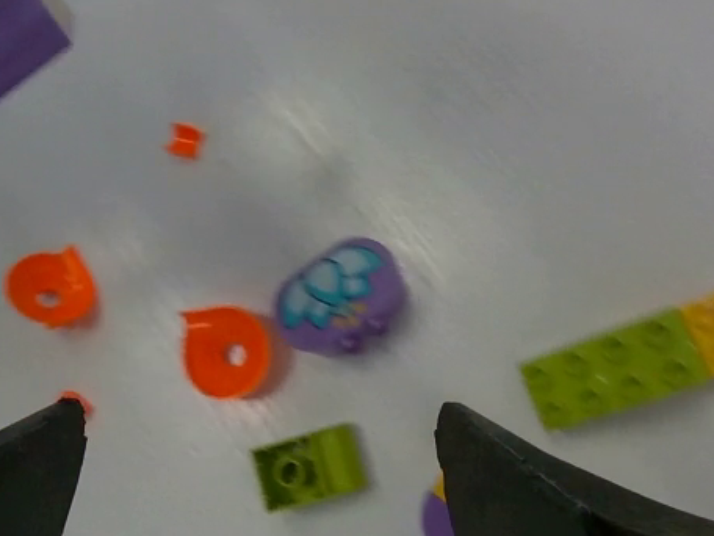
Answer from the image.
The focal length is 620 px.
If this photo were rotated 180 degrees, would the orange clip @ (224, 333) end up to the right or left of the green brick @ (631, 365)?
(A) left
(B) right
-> B
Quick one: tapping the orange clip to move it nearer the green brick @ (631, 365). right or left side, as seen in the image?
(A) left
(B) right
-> A
